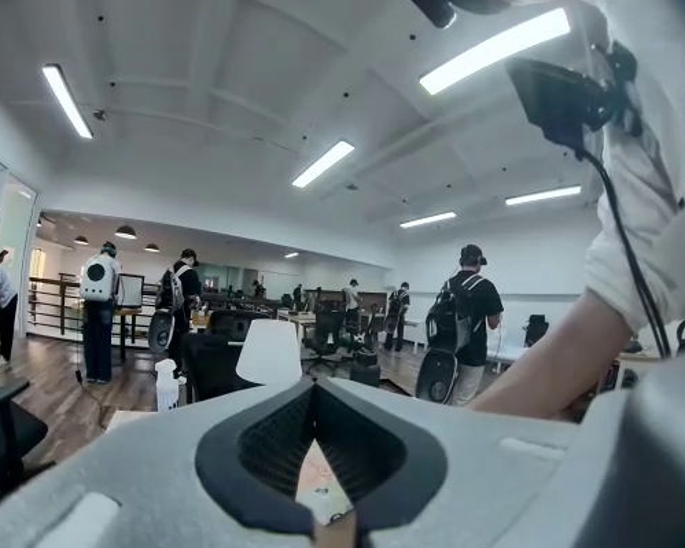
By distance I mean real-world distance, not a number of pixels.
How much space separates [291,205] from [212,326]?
3.622m

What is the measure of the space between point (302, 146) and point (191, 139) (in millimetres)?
1950

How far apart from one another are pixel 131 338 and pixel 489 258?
22.877 feet

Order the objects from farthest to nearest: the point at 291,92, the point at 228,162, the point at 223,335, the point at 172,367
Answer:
the point at 228,162, the point at 291,92, the point at 223,335, the point at 172,367

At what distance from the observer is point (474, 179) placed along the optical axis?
3.373 metres

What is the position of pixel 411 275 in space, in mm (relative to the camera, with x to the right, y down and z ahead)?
(1827, 32, 5472)

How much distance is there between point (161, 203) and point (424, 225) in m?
5.647

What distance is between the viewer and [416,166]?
3.364 metres

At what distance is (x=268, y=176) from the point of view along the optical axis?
12.298ft

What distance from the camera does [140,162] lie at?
2270 mm

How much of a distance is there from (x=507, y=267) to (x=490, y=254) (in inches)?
17.20

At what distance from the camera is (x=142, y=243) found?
145.69 inches

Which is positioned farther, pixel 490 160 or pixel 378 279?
pixel 378 279

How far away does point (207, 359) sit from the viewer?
0.764 meters

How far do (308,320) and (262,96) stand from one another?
139.18 inches

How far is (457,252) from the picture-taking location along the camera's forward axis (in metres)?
4.621

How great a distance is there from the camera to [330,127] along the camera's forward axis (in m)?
2.721

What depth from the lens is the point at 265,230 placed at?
3648 mm

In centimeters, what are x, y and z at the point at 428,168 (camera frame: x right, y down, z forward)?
(153.2, -183.0, 333.8)

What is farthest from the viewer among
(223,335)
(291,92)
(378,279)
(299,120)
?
(378,279)

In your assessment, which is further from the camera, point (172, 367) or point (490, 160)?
point (490, 160)

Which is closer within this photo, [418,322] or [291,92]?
[291,92]

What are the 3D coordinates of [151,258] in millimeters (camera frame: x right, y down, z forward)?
(-4630, -402, 3862)
